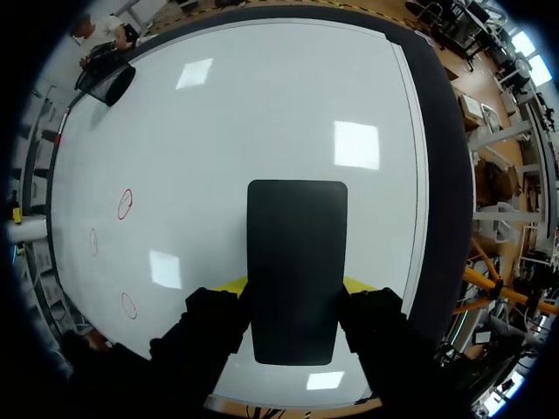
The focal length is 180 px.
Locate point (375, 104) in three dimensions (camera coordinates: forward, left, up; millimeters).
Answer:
(153, -88, 109)

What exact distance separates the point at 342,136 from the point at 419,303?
20.4cm

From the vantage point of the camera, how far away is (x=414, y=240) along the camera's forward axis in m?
0.154

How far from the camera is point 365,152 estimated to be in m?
0.154

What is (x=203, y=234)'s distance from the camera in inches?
6.17

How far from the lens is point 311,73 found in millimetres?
154

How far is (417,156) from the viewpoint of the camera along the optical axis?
6.01 inches

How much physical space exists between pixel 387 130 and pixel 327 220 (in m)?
0.133

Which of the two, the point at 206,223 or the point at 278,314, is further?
the point at 206,223

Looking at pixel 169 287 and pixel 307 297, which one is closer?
pixel 307 297

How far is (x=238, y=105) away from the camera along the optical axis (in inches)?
6.13

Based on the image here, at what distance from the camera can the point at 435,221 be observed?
154 mm

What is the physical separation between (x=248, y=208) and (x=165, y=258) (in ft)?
0.466

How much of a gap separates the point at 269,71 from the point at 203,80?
0.258ft

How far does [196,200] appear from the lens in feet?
0.513

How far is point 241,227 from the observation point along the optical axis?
15.6cm

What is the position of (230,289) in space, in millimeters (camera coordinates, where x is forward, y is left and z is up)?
(86, 31, -41)

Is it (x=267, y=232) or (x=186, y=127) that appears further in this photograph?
(x=186, y=127)

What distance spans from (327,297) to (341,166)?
11.0cm

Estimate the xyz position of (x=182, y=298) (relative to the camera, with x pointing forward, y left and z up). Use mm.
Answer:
(158, 116, -96)

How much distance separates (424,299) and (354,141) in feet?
0.644
